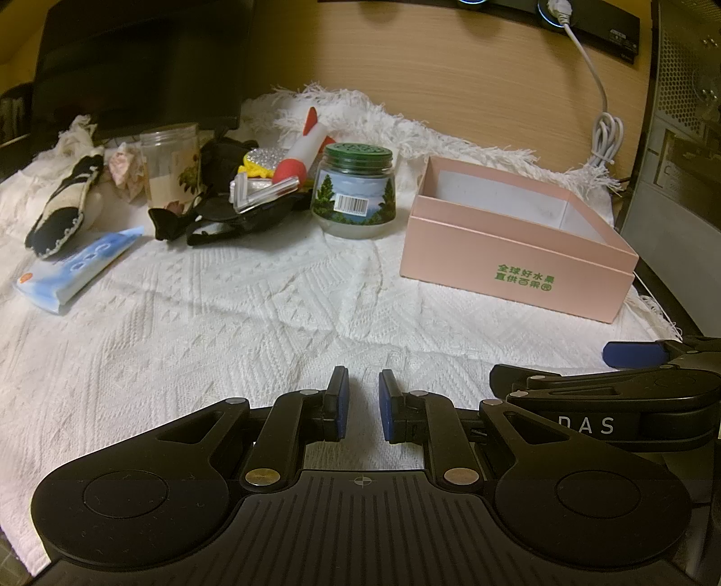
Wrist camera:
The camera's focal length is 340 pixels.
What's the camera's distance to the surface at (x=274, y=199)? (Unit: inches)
~11.4 in

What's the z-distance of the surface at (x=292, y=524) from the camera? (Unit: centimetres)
~4.8 cm

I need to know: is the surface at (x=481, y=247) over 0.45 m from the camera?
no

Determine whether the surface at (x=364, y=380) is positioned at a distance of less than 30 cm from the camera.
yes

